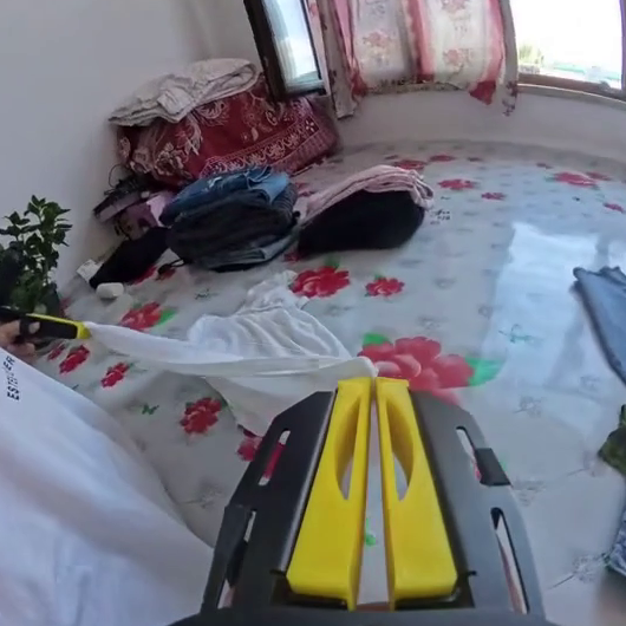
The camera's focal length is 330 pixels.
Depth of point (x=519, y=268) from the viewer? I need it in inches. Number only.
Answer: 28.0
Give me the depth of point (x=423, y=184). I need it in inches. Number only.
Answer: 34.7
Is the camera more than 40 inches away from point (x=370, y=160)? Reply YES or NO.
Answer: YES
